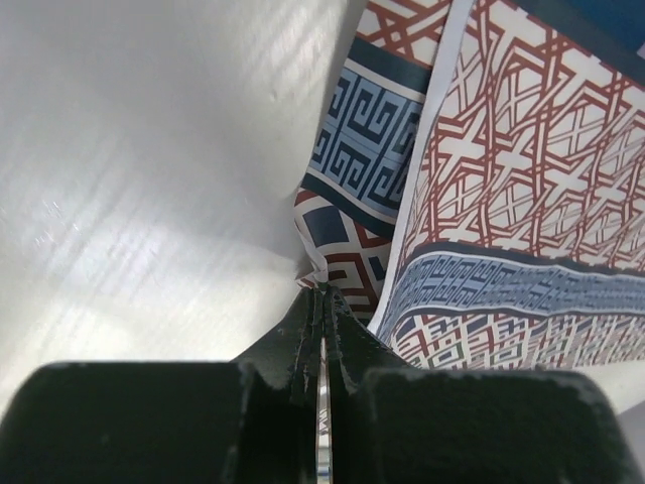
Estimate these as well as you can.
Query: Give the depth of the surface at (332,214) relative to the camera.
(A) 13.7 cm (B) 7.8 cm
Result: A
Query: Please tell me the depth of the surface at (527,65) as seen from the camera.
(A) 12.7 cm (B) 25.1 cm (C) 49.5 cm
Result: A
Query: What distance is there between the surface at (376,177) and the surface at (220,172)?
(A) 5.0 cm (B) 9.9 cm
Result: A
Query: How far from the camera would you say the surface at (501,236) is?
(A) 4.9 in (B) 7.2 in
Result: B
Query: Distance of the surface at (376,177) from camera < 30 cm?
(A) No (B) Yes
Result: B
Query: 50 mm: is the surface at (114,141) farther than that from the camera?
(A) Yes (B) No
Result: A
